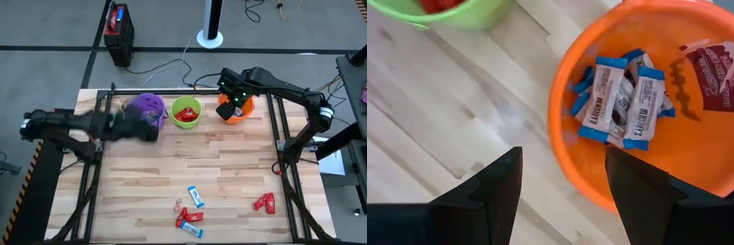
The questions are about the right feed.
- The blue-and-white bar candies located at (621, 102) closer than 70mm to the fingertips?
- no
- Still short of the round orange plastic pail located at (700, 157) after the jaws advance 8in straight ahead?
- no
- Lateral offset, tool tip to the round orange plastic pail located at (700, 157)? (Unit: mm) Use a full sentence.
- The horizontal offset in the image from the tool tip to the round orange plastic pail located at (700, 157) is 131mm to the right.
